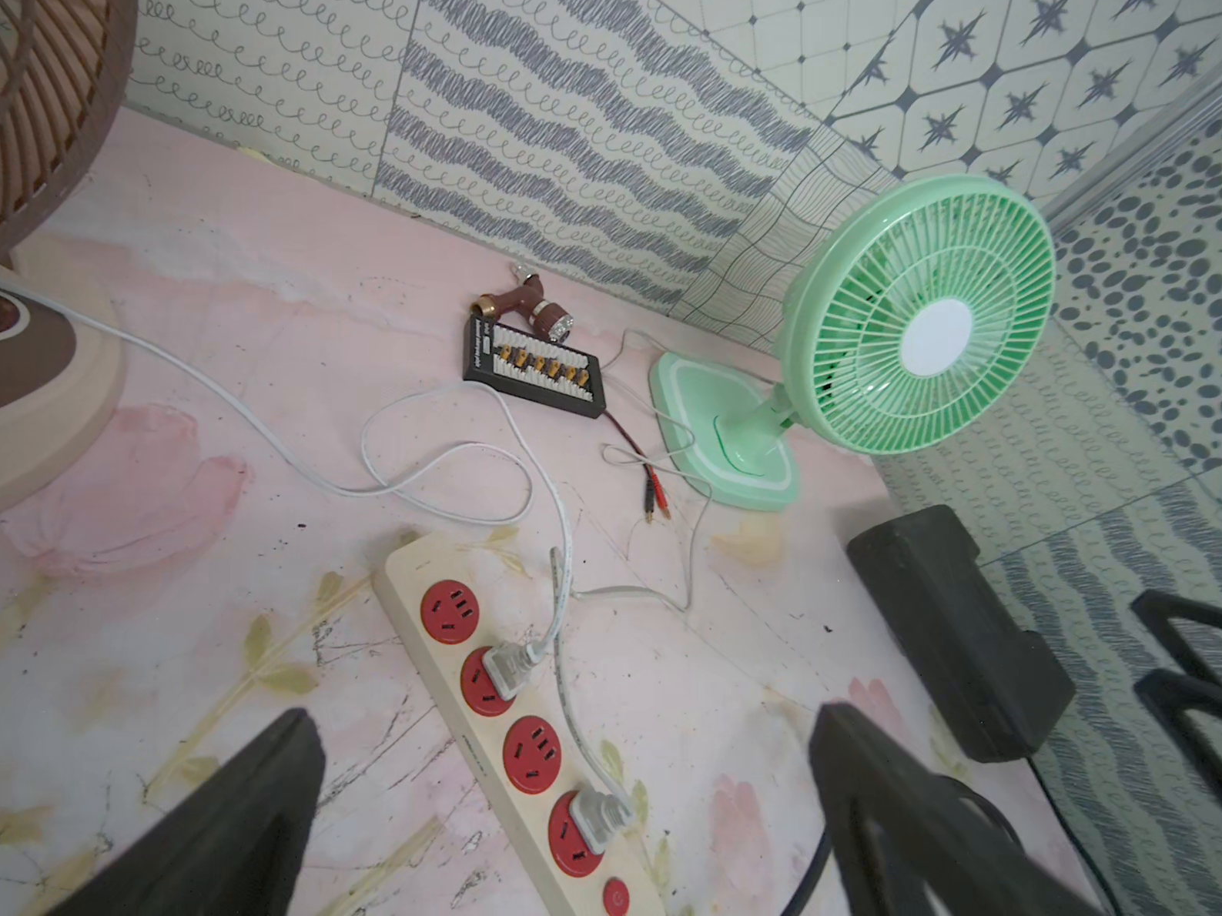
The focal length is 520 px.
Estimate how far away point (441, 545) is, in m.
0.341
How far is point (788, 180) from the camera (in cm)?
61.7
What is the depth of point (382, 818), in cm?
27.4
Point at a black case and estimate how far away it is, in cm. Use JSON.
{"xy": [1002, 690], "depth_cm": 51.3}
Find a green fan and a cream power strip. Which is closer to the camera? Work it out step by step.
Green fan: at (919, 298), depth ≈ 39.7 cm
Cream power strip: at (513, 737), depth ≈ 29.8 cm
Comparison: 29.8 < 39.7
Closer to the camera: cream power strip
